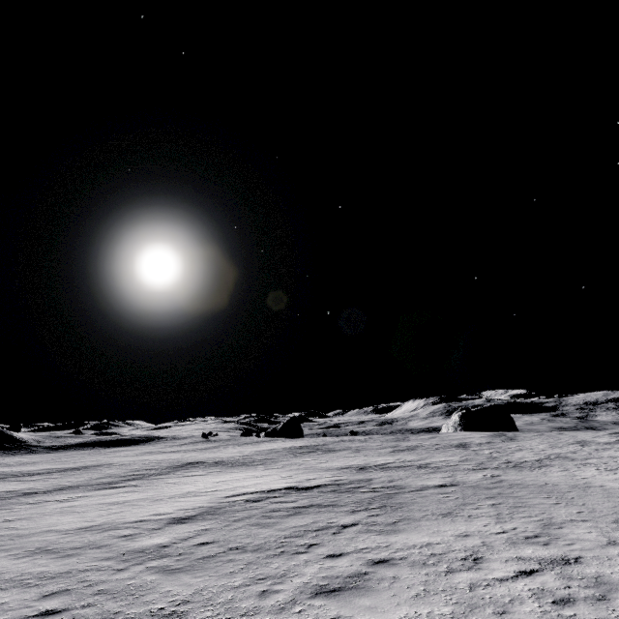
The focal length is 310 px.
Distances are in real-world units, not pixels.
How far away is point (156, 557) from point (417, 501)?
1001 cm

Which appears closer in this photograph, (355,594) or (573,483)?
(355,594)

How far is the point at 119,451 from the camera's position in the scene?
60906 millimetres

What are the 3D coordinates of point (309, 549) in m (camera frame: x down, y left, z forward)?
(6.42, -0.01, 8.27)

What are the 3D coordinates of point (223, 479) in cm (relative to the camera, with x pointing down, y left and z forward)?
(1283, 647, 2339)

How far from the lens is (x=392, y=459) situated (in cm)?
2888

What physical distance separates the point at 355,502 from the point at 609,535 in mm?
8343

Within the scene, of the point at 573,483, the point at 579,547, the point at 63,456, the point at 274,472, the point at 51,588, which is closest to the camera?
the point at 51,588

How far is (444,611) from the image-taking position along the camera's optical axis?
5.05 metres

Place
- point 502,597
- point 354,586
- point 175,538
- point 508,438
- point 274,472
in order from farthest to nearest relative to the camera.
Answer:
point 508,438 → point 274,472 → point 175,538 → point 354,586 → point 502,597

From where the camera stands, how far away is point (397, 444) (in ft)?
146

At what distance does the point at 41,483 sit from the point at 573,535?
3749 centimetres

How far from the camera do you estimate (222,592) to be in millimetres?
6176

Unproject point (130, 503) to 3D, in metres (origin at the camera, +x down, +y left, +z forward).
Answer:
(10.41, 9.63, 16.61)

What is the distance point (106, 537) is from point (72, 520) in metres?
4.73

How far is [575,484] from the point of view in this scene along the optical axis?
1488 centimetres

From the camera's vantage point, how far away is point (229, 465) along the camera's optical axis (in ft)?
105

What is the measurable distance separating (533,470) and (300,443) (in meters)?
42.3

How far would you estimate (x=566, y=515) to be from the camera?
10172 millimetres

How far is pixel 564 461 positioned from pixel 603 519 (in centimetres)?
1582

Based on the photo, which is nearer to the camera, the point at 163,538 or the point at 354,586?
the point at 354,586

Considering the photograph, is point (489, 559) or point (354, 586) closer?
point (354, 586)

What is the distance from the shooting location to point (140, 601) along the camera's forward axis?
6.00 metres
